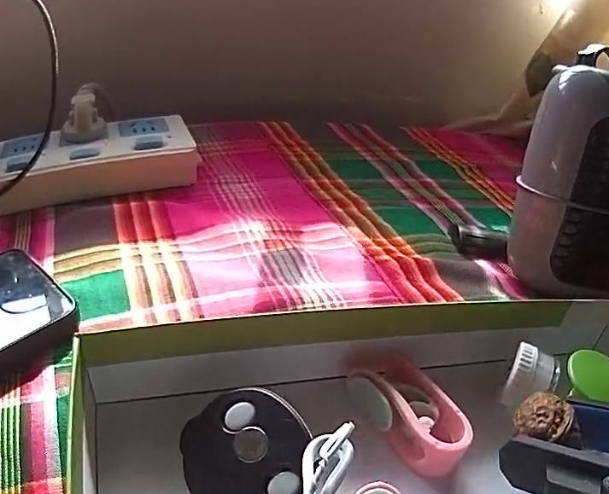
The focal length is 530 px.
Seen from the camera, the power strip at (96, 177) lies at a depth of 12in.
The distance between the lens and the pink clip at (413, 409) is 7in.
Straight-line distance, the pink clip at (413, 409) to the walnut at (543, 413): 2in.
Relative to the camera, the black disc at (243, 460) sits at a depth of 6in.
